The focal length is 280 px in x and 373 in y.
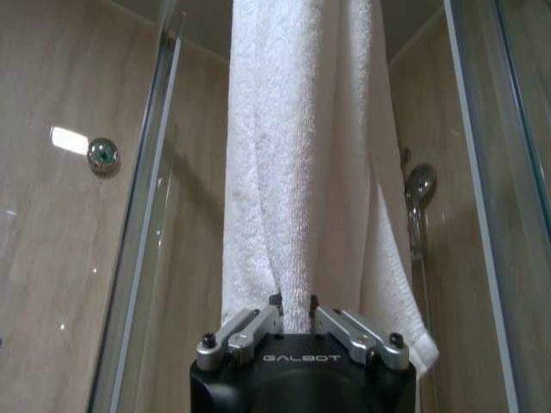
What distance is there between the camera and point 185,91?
103.8 cm

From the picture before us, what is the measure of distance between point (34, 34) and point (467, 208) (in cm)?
140.4

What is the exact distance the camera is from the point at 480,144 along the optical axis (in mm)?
417

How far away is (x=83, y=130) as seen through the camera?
899 mm

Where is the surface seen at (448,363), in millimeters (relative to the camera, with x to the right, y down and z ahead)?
(469, 317, 769)

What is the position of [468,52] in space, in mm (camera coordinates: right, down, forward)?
(315, -197, 461)

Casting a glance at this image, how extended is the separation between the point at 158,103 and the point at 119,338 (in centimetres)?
35.3

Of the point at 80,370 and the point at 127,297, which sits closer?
the point at 127,297

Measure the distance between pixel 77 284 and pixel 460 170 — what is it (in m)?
1.151

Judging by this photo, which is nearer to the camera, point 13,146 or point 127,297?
point 127,297

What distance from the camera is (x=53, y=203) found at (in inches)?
33.41

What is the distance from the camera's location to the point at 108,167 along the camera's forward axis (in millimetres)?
906

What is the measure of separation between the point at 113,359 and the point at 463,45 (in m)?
0.701

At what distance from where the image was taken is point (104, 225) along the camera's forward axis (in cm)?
88.2

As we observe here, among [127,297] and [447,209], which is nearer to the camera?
[127,297]

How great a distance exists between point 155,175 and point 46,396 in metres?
0.580

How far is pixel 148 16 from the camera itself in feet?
3.262

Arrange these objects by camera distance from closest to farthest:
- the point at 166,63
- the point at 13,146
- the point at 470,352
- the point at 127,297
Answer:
1. the point at 127,297
2. the point at 166,63
3. the point at 470,352
4. the point at 13,146

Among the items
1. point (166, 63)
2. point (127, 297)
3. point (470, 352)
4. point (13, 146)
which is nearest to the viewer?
point (127, 297)

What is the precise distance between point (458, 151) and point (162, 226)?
934mm

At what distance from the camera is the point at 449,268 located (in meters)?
0.808

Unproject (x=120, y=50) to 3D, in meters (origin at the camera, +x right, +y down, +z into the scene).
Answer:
(-0.574, -0.436, 1.011)

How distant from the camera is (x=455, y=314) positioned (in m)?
0.772
